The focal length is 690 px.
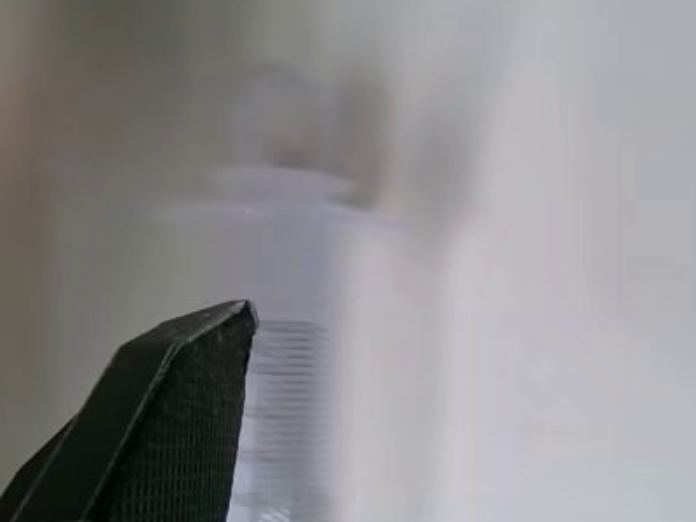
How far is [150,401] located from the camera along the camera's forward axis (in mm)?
68

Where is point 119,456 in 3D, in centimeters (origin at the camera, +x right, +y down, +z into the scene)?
(-2.0, 1.8, 6.2)

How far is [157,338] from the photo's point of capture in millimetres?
81

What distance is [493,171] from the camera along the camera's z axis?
0.620 feet

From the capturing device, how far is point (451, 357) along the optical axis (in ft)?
0.574

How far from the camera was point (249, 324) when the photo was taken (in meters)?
0.100

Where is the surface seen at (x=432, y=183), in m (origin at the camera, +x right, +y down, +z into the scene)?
(0.023, -0.021, 0.186)

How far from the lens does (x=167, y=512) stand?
0.228 ft

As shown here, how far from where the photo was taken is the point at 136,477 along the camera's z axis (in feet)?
0.210

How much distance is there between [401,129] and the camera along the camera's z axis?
7.42 inches

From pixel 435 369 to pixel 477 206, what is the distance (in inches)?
1.83

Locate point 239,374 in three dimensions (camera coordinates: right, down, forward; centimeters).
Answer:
(-1.5, 1.6, 9.4)

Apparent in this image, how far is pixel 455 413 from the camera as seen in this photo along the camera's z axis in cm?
17.1
